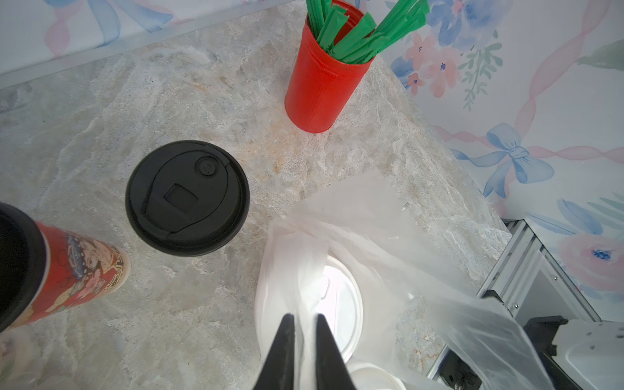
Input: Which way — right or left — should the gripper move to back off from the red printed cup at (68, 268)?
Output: Right
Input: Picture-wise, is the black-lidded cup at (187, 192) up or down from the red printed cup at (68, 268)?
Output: Up
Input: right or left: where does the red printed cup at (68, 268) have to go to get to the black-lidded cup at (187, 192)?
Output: Right
